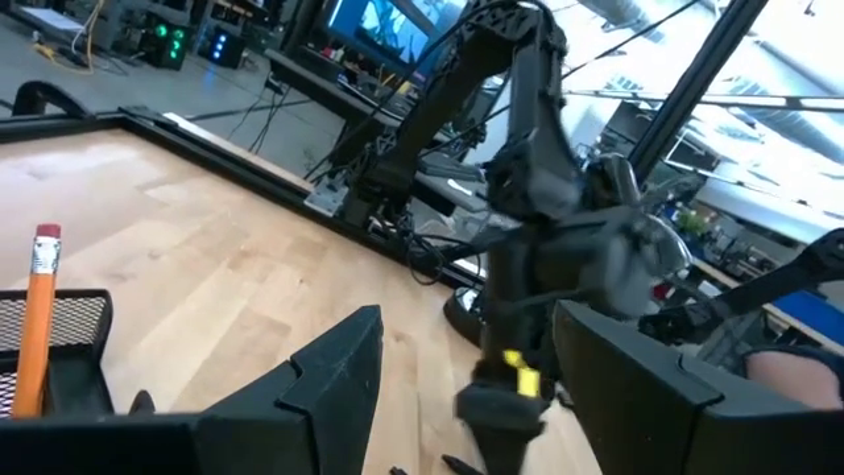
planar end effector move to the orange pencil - 15.1 cm to the left / 2.9 cm down
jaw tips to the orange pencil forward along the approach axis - 3.3 cm
